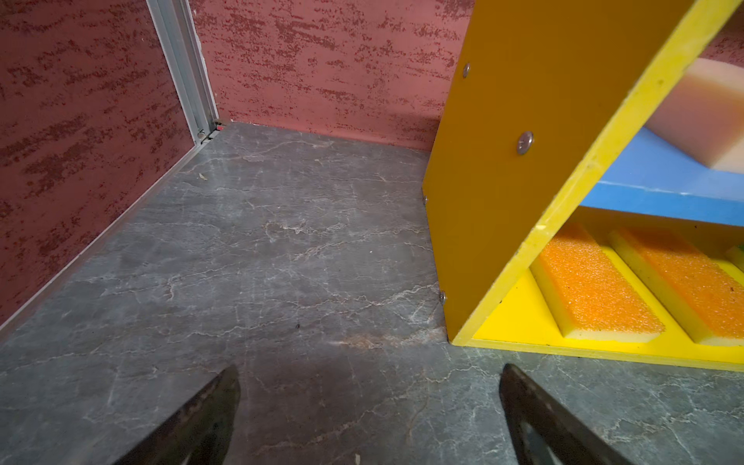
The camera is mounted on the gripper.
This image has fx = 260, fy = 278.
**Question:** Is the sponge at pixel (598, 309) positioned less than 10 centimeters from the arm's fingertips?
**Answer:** no

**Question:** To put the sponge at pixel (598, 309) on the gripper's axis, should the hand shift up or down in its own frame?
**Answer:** down

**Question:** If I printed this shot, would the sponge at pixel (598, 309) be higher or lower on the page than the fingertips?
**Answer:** higher

